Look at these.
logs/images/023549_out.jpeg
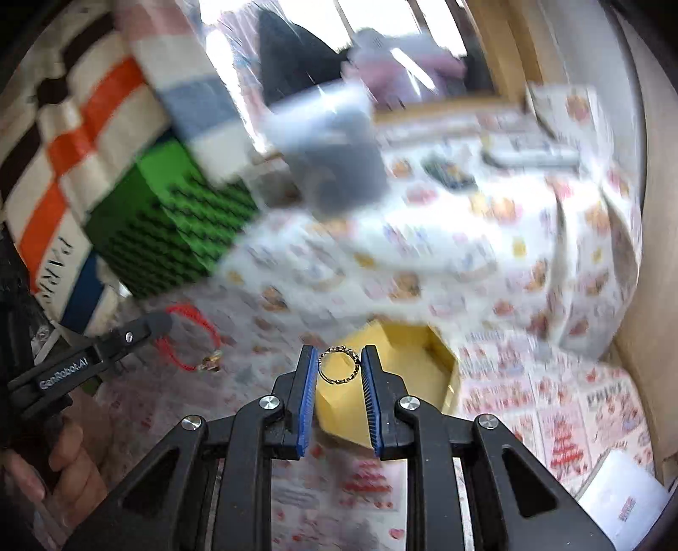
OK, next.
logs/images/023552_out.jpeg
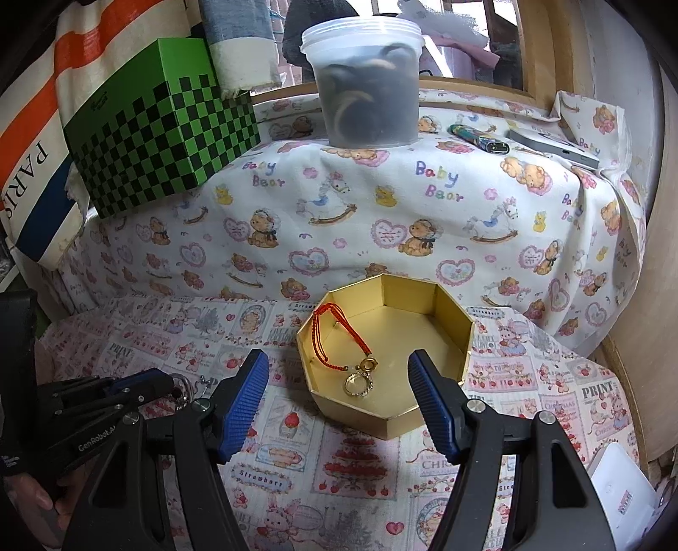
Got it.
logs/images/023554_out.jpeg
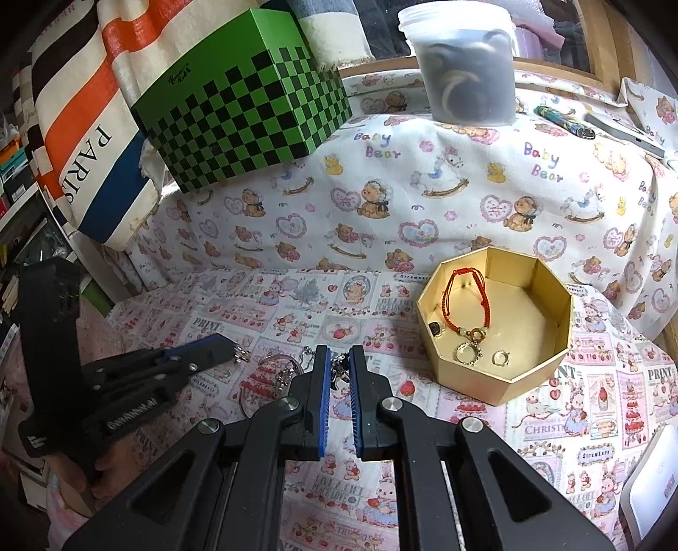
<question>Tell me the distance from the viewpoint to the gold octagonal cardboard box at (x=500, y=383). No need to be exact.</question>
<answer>The image puts the gold octagonal cardboard box at (x=500, y=383) at a depth of 125 mm.</answer>
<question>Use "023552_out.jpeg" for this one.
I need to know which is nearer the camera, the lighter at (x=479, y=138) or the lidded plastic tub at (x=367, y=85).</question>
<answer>Out of the lighter at (x=479, y=138) and the lidded plastic tub at (x=367, y=85), closest to the camera is the lidded plastic tub.</answer>
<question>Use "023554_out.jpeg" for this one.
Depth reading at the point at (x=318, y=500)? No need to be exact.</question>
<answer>Measured from the camera, the point at (x=318, y=500) is 129 mm away.</answer>
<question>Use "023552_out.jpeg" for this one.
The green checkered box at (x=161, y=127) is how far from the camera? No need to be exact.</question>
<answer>The distance from the camera to the green checkered box at (x=161, y=127) is 132 mm.</answer>
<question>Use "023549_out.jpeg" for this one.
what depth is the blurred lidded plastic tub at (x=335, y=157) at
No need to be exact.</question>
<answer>The distance between the lens and the blurred lidded plastic tub at (x=335, y=157) is 178 mm.</answer>
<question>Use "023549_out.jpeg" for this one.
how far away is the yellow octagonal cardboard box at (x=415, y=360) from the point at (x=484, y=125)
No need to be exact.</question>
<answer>The yellow octagonal cardboard box at (x=415, y=360) lies at a distance from the point at (x=484, y=125) of about 261 mm.</answer>
